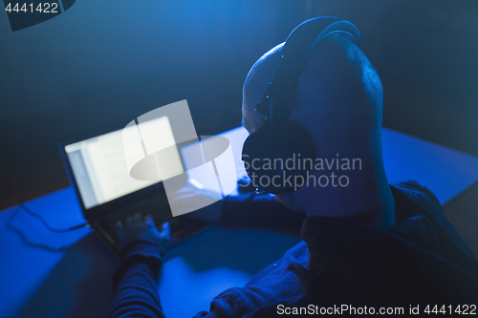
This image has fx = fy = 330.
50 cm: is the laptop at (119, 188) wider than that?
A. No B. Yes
A. No

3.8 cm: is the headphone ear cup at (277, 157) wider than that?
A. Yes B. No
A. Yes

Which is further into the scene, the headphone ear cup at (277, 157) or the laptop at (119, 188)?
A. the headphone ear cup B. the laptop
B. the laptop

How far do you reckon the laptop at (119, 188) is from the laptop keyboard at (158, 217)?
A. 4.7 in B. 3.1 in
A. 4.7 in

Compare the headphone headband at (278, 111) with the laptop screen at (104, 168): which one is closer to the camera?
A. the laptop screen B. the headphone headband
B. the headphone headband

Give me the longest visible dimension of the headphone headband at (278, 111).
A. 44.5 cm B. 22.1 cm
B. 22.1 cm

